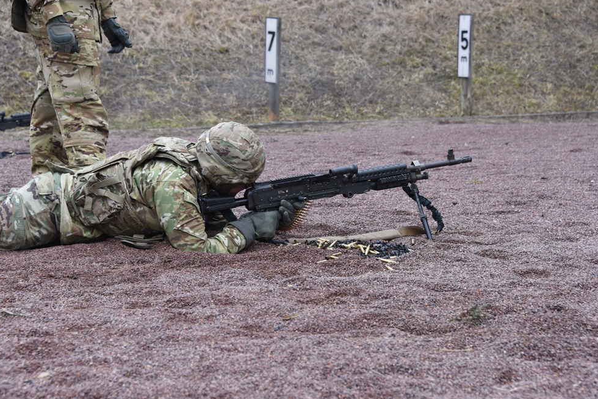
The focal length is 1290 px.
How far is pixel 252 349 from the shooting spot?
4.80m

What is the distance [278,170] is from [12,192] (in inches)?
244

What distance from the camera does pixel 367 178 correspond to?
8234 millimetres

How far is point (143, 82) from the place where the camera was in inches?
946

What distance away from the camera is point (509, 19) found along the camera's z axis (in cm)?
2793

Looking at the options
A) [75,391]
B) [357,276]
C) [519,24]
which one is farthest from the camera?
[519,24]

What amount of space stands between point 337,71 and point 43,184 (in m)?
18.1

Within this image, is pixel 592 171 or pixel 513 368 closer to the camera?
pixel 513 368

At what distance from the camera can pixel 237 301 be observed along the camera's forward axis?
5856 mm

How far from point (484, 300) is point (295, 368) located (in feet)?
5.22

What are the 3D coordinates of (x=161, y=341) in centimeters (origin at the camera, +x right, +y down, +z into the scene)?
(-53, 55, 499)

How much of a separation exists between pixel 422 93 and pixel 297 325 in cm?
2015

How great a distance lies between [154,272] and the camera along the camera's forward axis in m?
6.72

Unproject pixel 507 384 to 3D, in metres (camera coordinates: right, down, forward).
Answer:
(0.70, 0.62, 4.32)

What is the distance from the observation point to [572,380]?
434 centimetres

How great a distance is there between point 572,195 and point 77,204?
478cm

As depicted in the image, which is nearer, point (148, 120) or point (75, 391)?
point (75, 391)

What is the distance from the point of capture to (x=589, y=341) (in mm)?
4932

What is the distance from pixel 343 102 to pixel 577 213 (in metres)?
15.0

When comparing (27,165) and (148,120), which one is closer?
(27,165)

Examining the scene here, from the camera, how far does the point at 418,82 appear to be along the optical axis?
1008 inches

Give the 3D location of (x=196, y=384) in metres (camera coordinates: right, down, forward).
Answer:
(-0.34, 0.62, 4.29)

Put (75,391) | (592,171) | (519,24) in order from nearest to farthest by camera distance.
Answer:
1. (75,391)
2. (592,171)
3. (519,24)
